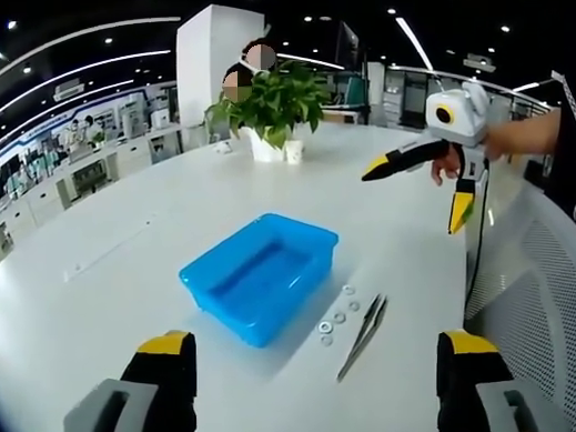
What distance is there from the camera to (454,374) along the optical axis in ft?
0.17

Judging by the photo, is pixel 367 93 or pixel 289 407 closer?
pixel 289 407

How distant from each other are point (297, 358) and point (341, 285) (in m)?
0.11

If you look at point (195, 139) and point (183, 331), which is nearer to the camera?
point (183, 331)

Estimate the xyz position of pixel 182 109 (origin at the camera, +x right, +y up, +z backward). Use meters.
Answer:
(-1.846, 1.830, -3.453)

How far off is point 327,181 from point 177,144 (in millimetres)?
4070

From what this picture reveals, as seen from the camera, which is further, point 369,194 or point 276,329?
point 369,194

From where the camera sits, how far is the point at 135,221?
475 millimetres

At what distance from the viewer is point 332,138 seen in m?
1.14

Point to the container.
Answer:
(221,302)

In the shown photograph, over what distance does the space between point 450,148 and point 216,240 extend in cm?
38.9

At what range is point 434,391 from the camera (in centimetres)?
13.9

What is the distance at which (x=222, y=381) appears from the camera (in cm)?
17.7

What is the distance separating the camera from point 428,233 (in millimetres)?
364

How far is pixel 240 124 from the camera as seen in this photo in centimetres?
75.1

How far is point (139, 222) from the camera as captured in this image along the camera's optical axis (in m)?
0.47

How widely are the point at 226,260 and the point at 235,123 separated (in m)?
0.54

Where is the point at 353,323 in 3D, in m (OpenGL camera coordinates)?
(0.069, -0.117, -0.228)
